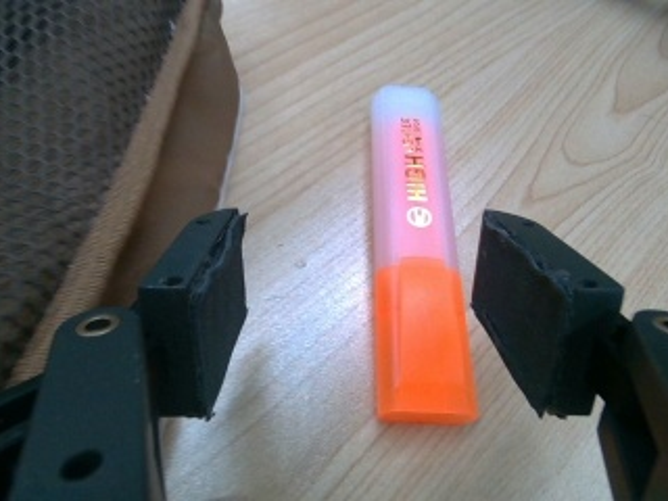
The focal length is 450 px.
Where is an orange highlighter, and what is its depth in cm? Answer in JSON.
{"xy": [424, 383], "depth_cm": 10.9}
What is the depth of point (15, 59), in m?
0.114
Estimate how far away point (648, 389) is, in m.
0.062
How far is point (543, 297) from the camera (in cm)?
8.0
